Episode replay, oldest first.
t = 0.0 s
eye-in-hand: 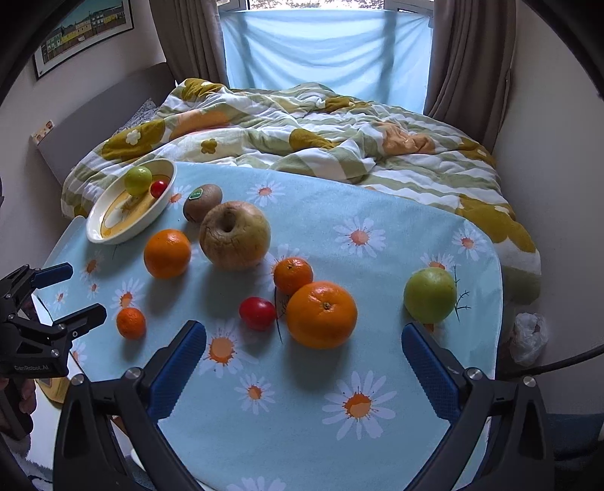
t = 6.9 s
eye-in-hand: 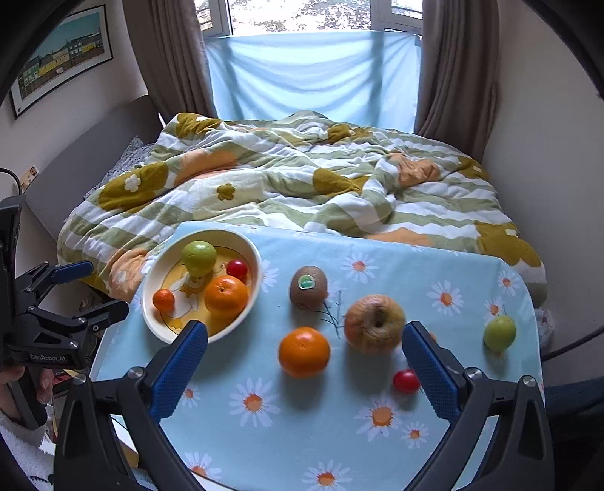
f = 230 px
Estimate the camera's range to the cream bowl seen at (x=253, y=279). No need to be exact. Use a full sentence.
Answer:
The cream bowl seen at (x=253, y=279) lies at roughly 13 inches from the camera.
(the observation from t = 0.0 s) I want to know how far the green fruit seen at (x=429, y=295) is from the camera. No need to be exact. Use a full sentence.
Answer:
Looking through the camera, the green fruit seen at (x=429, y=295) is about 7 inches away.
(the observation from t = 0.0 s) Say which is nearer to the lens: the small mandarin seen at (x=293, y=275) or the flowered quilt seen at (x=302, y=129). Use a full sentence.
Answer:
Of the small mandarin seen at (x=293, y=275) and the flowered quilt seen at (x=302, y=129), the camera is closer to the small mandarin.
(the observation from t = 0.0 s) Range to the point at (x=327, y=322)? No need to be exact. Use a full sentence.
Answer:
The camera is separated from the point at (x=327, y=322) by 7 inches.
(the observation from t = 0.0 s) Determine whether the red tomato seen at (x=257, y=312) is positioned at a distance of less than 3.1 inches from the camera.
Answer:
No.
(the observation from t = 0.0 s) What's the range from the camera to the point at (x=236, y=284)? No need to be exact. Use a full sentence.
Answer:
The camera depth at the point at (x=236, y=284) is 9 inches.
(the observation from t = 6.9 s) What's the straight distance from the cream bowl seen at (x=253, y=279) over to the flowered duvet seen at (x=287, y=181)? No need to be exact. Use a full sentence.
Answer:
Taking depth into account, the cream bowl seen at (x=253, y=279) and the flowered duvet seen at (x=287, y=181) are 20 inches apart.
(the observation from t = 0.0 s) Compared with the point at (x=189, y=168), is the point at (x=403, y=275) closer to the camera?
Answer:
Yes.
